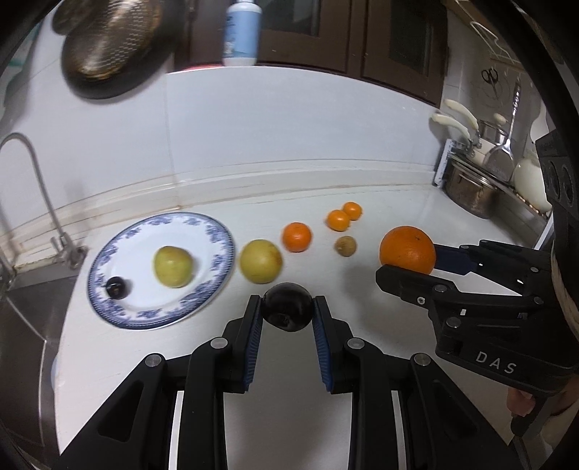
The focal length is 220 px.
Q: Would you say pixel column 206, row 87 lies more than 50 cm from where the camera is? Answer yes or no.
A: No
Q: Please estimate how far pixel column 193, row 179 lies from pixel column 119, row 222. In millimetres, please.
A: 169 mm
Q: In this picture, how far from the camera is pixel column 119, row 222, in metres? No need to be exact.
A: 0.33 m
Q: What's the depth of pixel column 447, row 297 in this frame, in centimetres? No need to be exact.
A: 9 cm
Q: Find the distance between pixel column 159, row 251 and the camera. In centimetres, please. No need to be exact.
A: 22 cm
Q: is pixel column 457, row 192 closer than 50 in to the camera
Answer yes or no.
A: Yes
